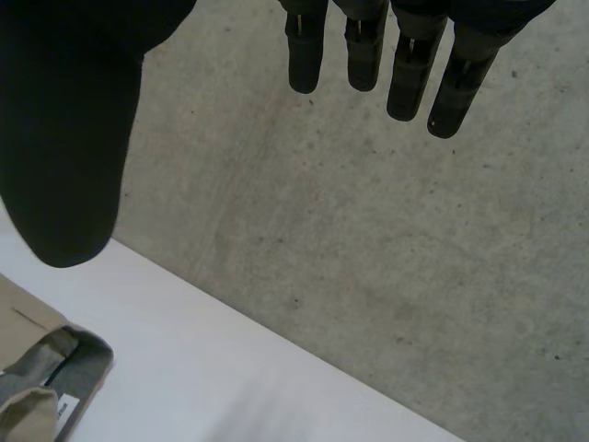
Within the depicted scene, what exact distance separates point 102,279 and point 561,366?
0.798m

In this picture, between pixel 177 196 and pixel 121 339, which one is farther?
pixel 177 196

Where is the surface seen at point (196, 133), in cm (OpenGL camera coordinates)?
(-18.9, 17.0, -72.4)

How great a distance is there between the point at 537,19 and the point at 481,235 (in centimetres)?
35.5

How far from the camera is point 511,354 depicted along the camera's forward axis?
0.618 m

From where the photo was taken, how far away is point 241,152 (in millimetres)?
705

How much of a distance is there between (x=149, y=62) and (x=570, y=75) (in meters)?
0.758

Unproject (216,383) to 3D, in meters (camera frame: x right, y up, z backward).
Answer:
(-0.112, -0.249, -0.543)

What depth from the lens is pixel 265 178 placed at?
2.286 feet

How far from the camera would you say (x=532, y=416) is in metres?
0.617

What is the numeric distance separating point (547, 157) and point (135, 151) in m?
0.766

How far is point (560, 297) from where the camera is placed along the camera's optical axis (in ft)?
1.955

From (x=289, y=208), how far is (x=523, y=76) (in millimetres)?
449

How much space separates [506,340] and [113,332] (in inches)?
25.24

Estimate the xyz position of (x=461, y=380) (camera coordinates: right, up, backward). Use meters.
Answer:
(0.303, -0.289, -0.640)

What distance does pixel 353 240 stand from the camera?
667 mm

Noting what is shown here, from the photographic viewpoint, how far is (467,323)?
631 millimetres

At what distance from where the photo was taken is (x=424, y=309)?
64.6 centimetres

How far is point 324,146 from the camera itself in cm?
66.7
